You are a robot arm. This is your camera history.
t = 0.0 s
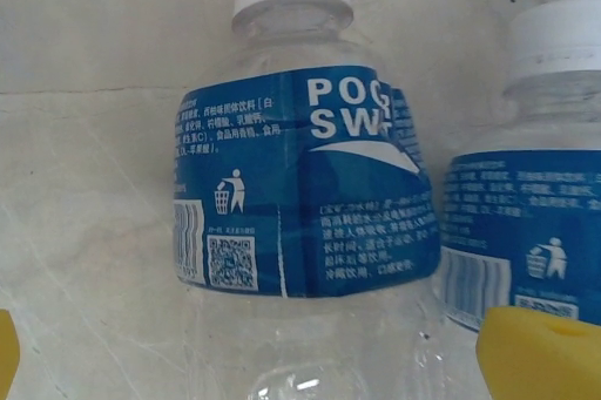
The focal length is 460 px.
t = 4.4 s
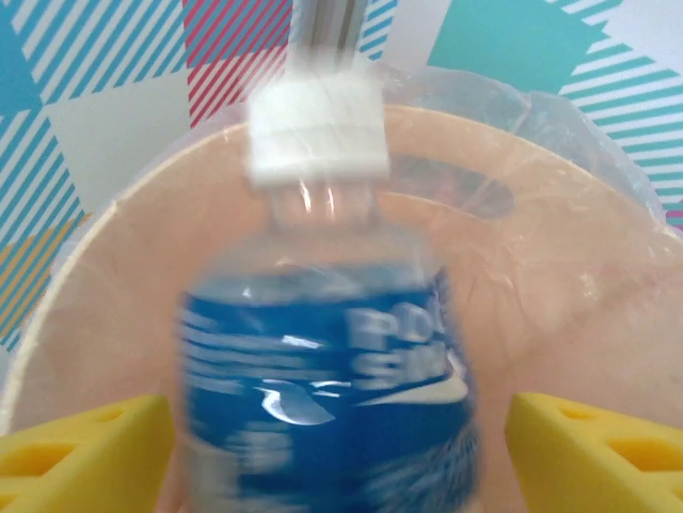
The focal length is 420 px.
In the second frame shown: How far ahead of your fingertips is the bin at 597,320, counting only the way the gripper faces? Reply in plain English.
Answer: 0.120 m more.
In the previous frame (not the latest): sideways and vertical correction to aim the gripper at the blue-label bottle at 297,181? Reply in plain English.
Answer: 0.010 m to the right and 0.028 m up in the gripper's frame.
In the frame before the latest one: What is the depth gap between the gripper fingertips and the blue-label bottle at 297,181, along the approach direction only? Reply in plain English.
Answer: Close to 0.013 m.
